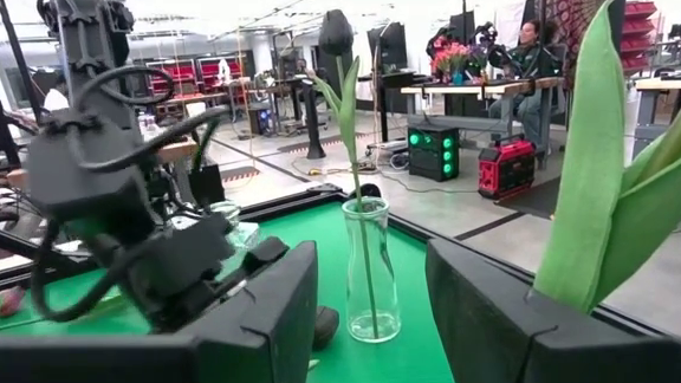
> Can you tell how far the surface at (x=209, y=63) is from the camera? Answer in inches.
about 211.8 inches
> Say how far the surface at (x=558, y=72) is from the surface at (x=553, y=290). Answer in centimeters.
about 396.4 centimeters
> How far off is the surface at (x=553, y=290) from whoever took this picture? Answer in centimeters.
about 10.0 centimeters
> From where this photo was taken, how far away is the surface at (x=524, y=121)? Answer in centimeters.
about 334.3 centimeters
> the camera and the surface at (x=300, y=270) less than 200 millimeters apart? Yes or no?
yes
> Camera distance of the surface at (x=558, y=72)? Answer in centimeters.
about 342.4 centimeters
